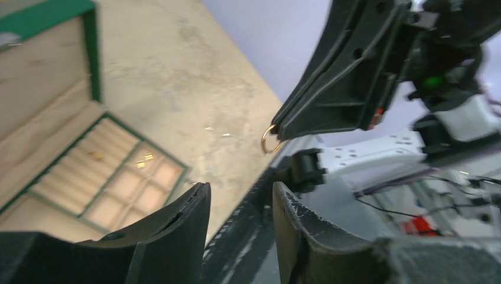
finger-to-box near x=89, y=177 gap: 11.7 in
